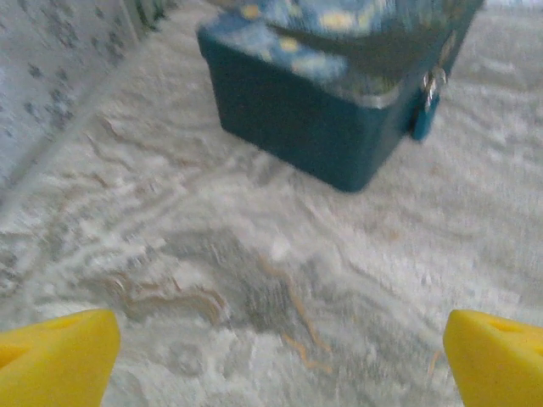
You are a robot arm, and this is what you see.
If the camera turned away from the padlock by mistake, from which edge of the view would the padlock leave, left or right?
Right.
If this photo were mirrored horizontally, on which side of the gripper would the padlock appear, right or left?
Left.
